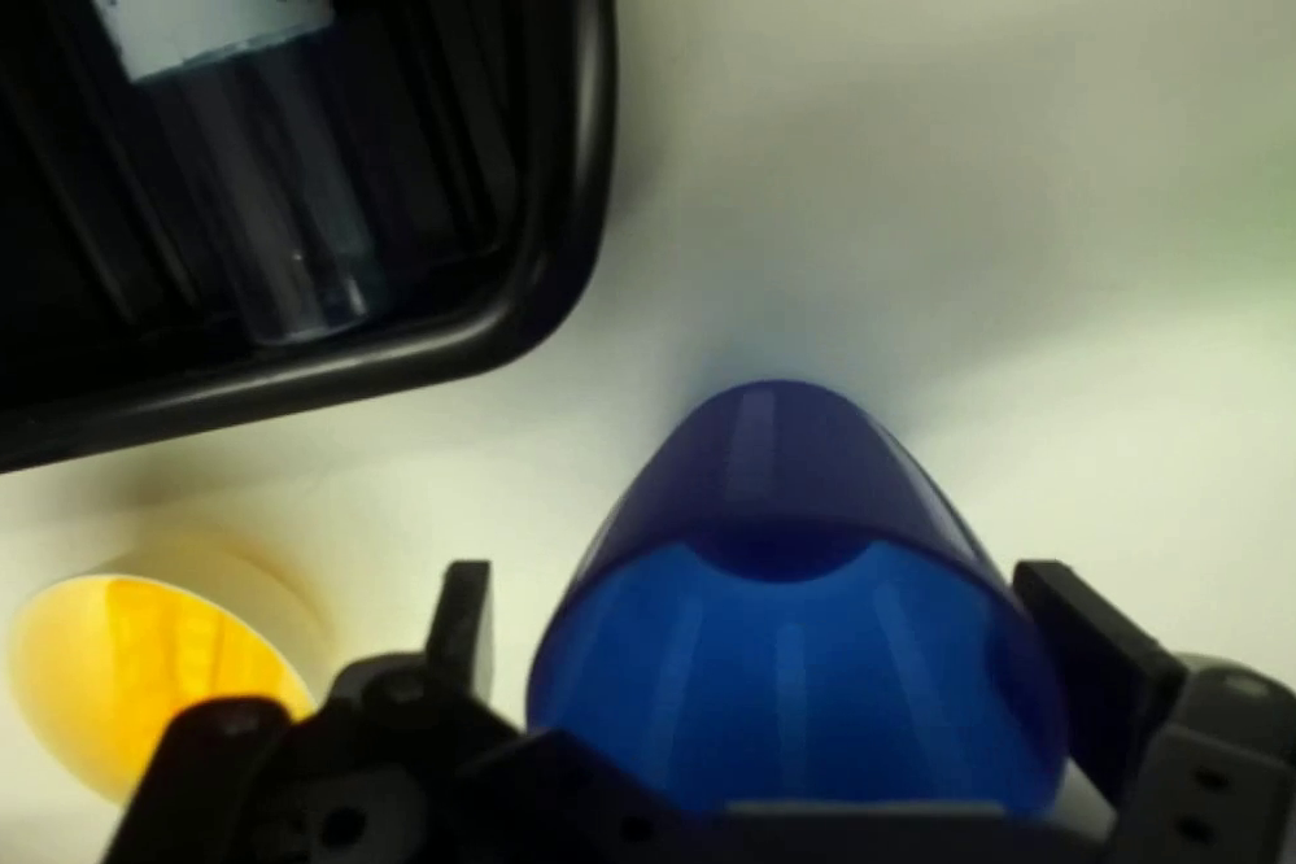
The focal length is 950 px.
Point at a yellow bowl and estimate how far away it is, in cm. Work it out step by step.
Position in the image: (173, 631)
Edge pixels: (27, 721), (297, 596)
Size in the image = √((297 - 27)² + (721 - 596)²) = 298 px
Actual size ≈ 7.6 cm
Distance from the camera = focal length × actual size / size in the image = 950 × 7.6 / 298 = 24.2 cm
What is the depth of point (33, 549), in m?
0.263
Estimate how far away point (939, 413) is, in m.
0.201
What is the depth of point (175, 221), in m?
0.206
